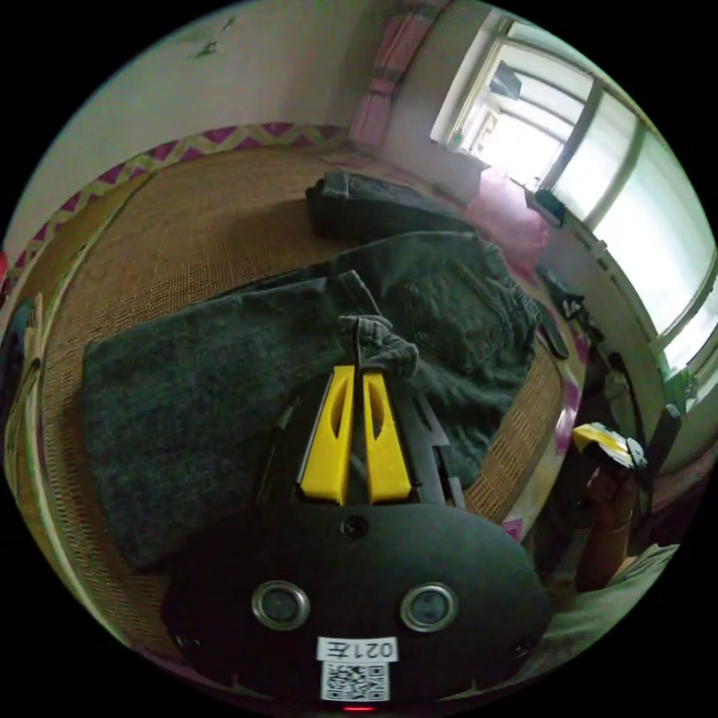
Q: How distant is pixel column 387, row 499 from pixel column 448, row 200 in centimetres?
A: 139.8
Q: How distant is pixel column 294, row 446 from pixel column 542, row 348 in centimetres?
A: 56.0
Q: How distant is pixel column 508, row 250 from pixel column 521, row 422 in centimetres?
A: 75.7
